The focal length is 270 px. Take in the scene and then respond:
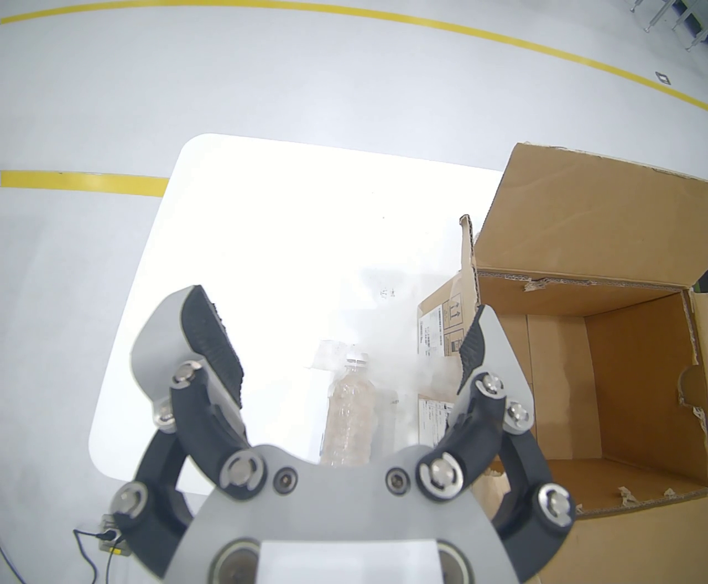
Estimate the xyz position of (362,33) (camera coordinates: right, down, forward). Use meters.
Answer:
(0.104, -1.560, 1.485)

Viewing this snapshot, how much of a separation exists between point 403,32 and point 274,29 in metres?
0.78

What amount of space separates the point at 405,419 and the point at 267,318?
0.836 feet

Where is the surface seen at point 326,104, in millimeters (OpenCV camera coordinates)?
(-95, -979, 1323)

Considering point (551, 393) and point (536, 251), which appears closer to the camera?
point (536, 251)

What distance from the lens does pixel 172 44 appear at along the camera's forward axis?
1.40m

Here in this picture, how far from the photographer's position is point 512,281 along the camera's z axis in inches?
11.51

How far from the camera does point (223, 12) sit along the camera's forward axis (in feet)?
4.89

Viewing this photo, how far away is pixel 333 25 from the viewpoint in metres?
1.50

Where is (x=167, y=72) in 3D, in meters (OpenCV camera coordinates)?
(-0.967, -1.214, 1.335)

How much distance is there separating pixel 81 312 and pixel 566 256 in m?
1.47

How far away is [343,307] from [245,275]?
6.62 inches

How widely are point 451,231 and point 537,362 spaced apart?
256 mm

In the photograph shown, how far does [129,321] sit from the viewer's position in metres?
0.40

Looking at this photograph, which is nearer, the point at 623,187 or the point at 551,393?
the point at 623,187

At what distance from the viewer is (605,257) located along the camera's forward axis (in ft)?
0.84

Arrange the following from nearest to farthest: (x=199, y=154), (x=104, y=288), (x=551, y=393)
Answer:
(x=551, y=393), (x=199, y=154), (x=104, y=288)

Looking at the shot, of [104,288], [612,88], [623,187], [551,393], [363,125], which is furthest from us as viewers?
[612,88]

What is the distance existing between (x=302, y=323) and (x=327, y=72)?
1.59m

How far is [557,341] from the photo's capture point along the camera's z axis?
1.363 ft

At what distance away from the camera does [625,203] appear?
0.735 feet

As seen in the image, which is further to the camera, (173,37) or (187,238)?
(173,37)

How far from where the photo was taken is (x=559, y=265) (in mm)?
264
